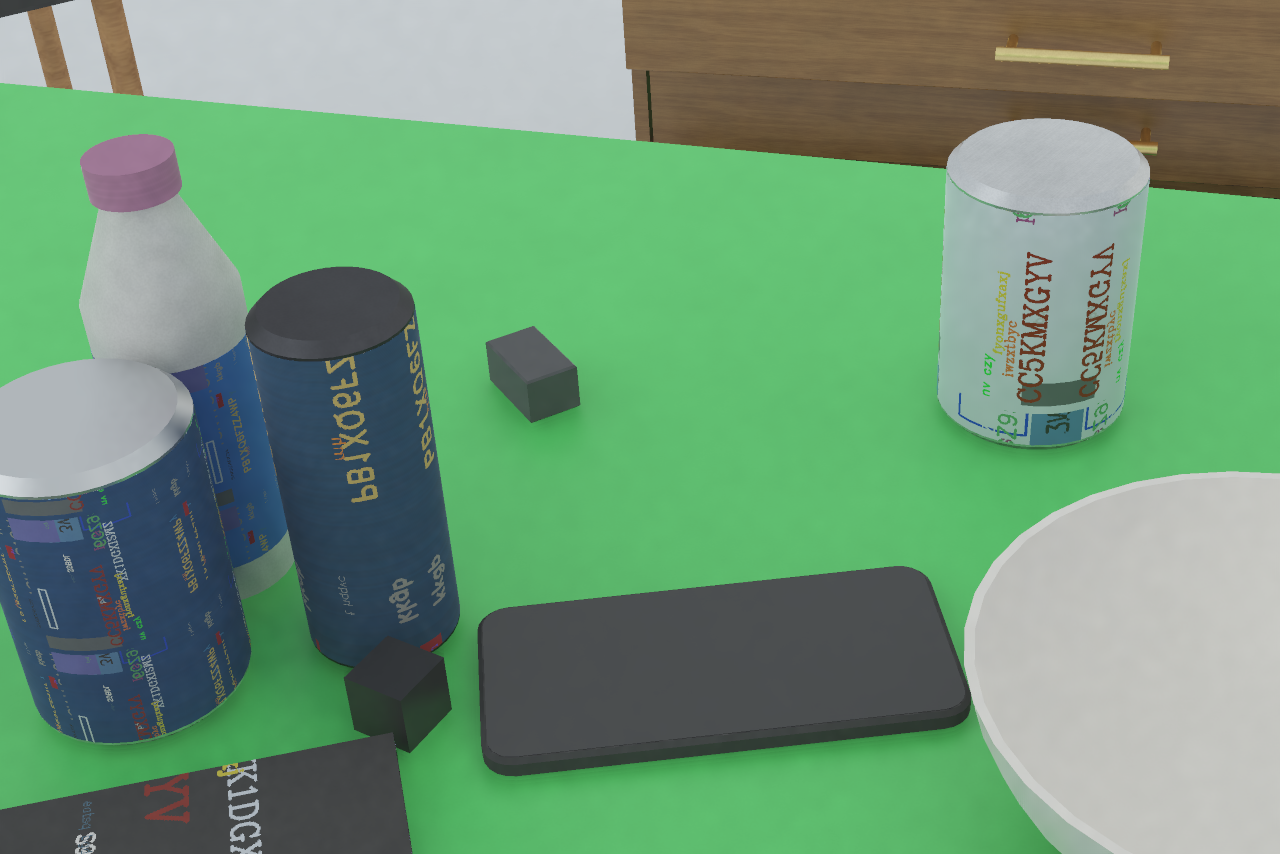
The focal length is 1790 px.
**what is distance of the spot at (x=317, y=319) to the camera
Round it.**
It's roughly 55 centimeters from the lens.

**what is distance of the block at (x=398, y=692) to the camera
Round it.**
It's roughly 57 centimeters from the lens.

**what is distance of the can at (x=115, y=553) to the camera
Round it.**
It's roughly 55 centimeters from the lens.

**what is distance of the bottle at (x=184, y=333) to the camera
Round it.**
It's roughly 59 centimeters from the lens.

